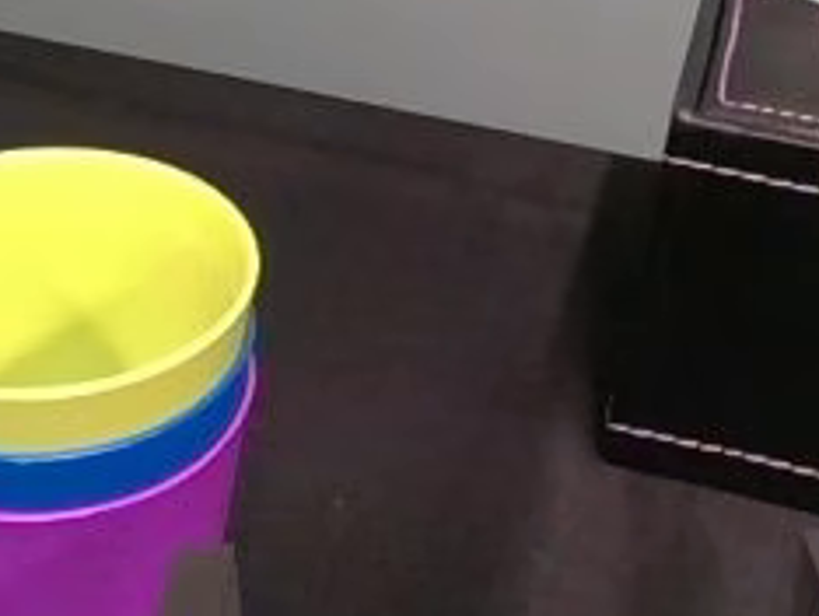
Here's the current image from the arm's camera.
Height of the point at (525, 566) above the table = 0 mm
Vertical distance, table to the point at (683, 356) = 36 mm
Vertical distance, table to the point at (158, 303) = 81 mm
